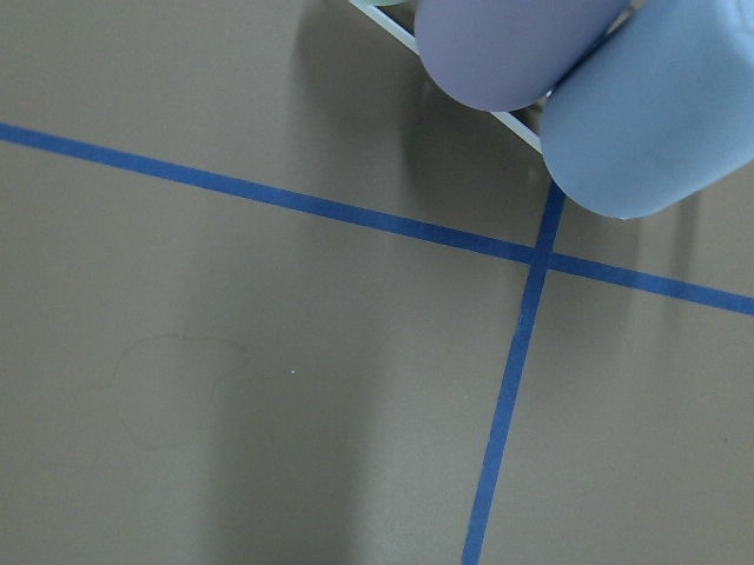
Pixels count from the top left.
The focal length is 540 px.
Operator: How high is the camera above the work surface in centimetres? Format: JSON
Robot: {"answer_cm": 32}
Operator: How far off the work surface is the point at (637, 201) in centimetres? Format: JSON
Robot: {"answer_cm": 9}
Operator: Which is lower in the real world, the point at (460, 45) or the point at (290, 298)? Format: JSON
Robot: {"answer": "point at (290, 298)"}
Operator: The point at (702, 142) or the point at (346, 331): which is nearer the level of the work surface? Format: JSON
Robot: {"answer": "point at (346, 331)"}
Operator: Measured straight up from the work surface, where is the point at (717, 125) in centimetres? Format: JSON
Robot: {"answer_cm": 14}
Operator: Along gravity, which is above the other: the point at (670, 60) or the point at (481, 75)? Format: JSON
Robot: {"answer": "point at (670, 60)"}
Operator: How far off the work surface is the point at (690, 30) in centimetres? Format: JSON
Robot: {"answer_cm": 15}
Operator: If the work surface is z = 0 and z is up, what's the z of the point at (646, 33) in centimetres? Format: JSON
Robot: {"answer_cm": 13}
